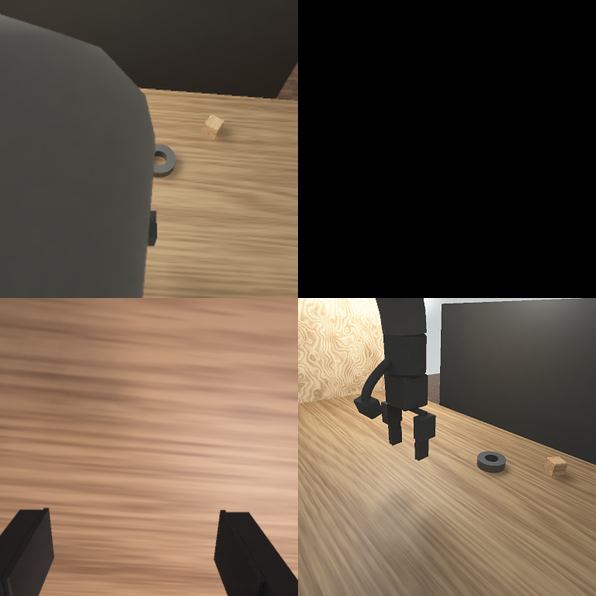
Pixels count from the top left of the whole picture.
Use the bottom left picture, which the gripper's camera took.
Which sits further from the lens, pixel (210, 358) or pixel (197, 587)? pixel (197, 587)
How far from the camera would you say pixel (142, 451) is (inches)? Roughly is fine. 7 inches
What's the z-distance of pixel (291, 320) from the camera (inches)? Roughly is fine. 6 inches
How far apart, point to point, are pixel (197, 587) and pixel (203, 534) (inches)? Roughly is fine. 2 inches
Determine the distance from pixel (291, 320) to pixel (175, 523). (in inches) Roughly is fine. 6 inches
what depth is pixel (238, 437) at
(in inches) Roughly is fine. 7 inches
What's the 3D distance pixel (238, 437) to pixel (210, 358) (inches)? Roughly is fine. 2 inches
